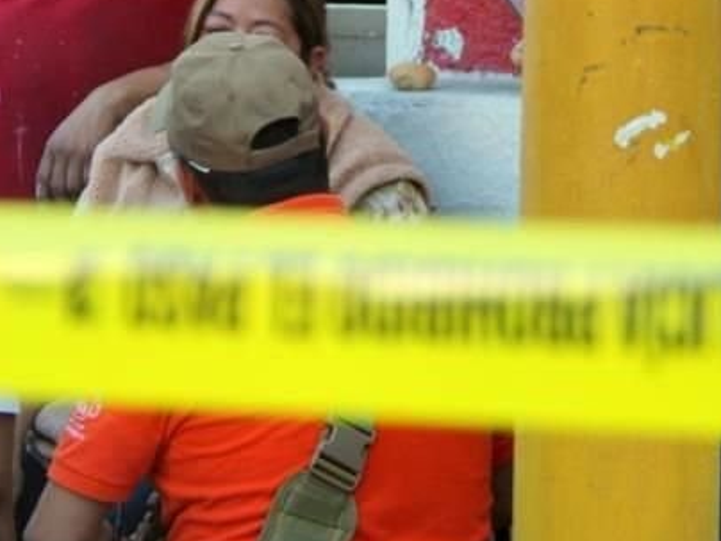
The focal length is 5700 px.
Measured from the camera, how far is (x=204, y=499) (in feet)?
23.6

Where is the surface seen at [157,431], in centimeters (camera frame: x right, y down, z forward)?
(-25, 20, 718)

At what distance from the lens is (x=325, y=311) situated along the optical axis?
416 cm

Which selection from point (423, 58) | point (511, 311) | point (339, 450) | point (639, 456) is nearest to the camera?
point (511, 311)

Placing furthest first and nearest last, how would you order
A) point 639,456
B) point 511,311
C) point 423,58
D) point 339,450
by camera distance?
point 423,58, point 339,450, point 639,456, point 511,311

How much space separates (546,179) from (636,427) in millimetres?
1175

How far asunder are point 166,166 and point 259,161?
148 centimetres

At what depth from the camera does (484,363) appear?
4129 mm

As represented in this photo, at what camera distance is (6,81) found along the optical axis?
963cm

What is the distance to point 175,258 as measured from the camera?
421 cm

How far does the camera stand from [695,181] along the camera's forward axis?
520 centimetres

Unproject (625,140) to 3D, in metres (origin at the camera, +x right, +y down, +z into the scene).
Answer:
(0.24, -0.12, 5.16)

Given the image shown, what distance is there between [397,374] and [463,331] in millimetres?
60

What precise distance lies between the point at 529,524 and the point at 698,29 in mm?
482

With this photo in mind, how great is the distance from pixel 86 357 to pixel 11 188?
18.3ft

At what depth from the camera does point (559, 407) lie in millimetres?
4098

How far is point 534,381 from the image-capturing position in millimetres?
4129

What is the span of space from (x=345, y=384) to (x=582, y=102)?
1080 mm

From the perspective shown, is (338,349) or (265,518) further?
(265,518)

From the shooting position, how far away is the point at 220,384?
4.16 m

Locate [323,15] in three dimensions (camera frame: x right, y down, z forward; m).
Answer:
(-0.06, -0.41, 9.19)

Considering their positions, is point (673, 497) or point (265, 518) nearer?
point (673, 497)

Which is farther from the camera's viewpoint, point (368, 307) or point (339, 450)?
point (339, 450)
